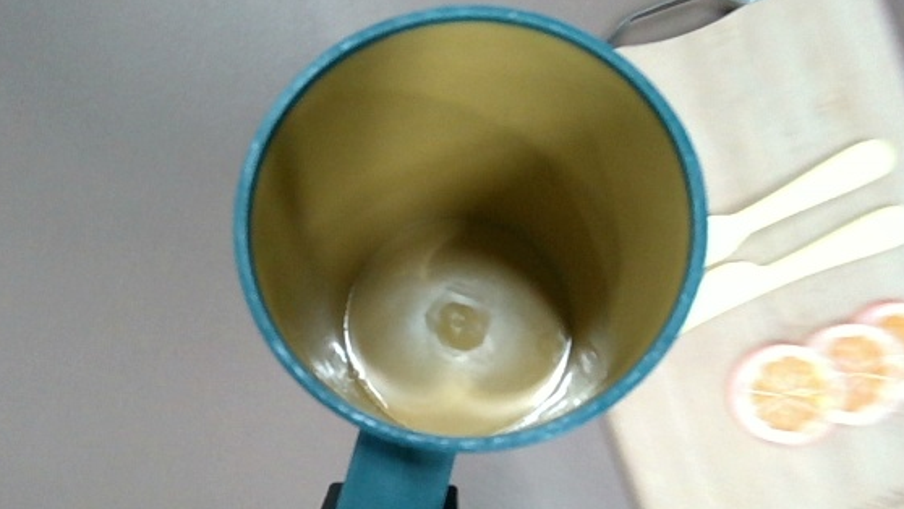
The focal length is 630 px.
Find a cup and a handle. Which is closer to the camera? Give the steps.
Cup: pixel (470, 205), depth ≈ 18.5 cm
Handle: pixel (396, 488), depth ≈ 12.8 cm
Comparison: 12.8 < 18.5
Closer to the camera: handle
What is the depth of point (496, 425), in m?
0.20
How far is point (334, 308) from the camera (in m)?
0.18
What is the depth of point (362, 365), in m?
0.20
